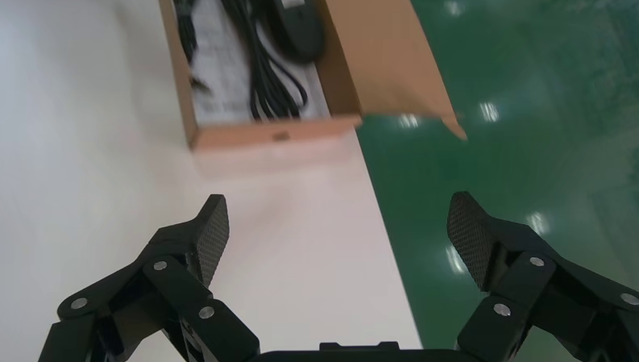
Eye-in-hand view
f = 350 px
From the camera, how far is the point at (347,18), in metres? Maybe 0.423 m.
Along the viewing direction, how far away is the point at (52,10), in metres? It's about 0.300 m away.
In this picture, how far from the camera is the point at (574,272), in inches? That's 3.8 in.
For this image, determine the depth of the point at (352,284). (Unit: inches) Estimated at 14.8 in.
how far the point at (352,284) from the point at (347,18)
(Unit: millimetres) Roughly 309 mm in a straight line.
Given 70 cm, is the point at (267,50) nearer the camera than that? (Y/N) Y
